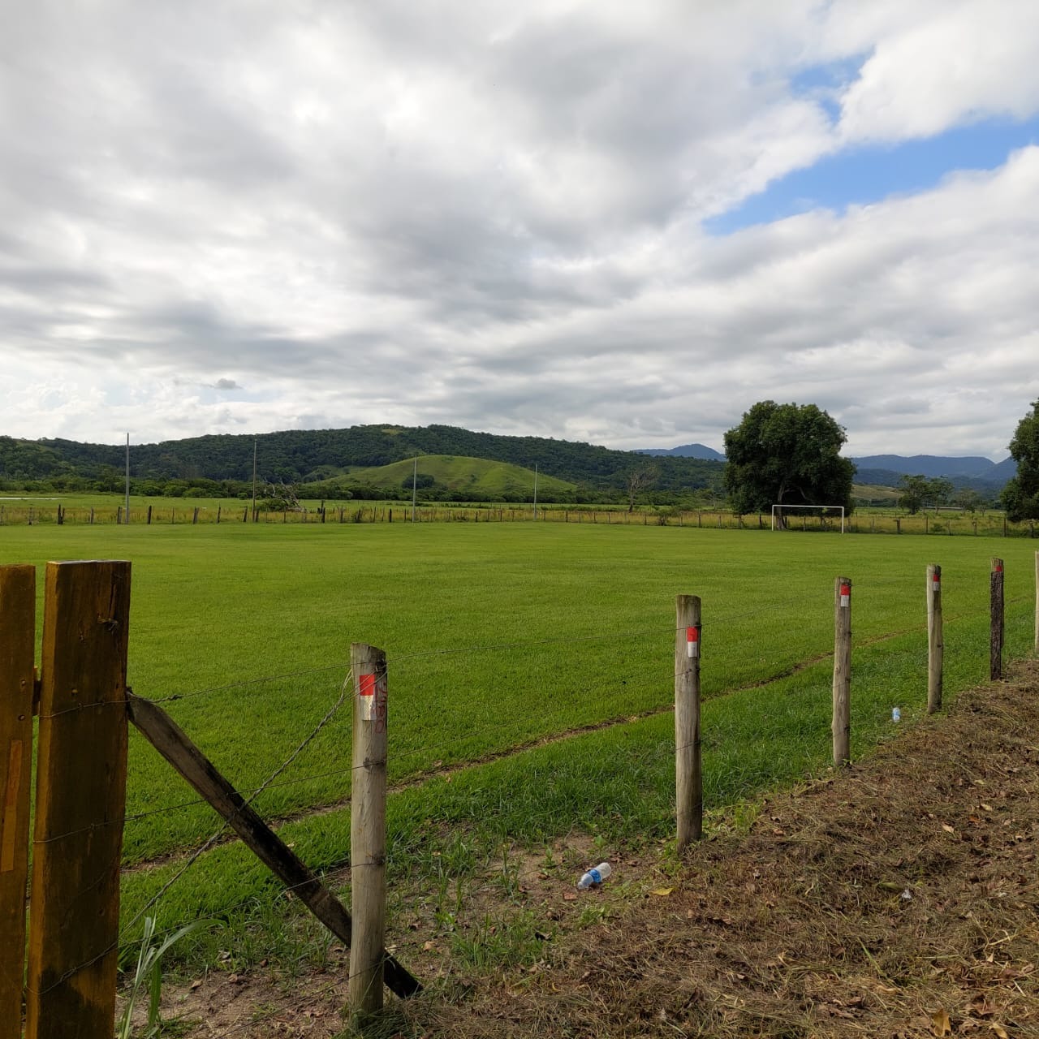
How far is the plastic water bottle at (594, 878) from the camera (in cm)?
490.6
